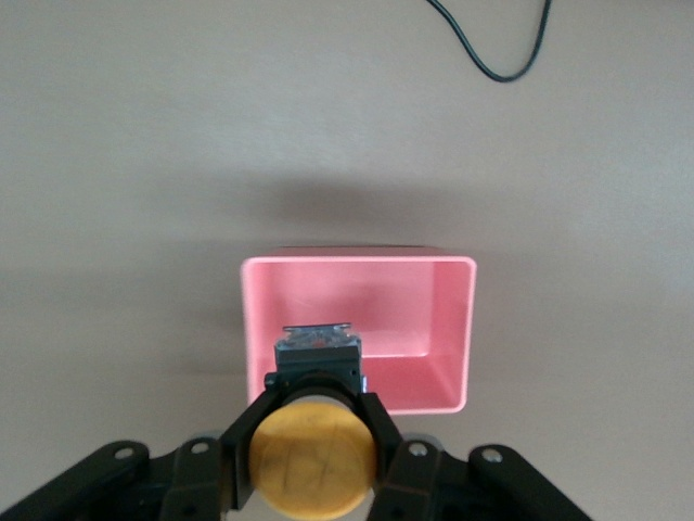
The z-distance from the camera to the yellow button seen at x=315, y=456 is 12 cm.
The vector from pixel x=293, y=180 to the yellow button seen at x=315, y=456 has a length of 22 cm.
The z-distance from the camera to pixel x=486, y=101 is 30 cm.
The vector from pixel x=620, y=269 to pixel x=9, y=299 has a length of 48 cm.
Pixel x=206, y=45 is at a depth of 28 cm.
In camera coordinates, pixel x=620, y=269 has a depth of 34 cm.
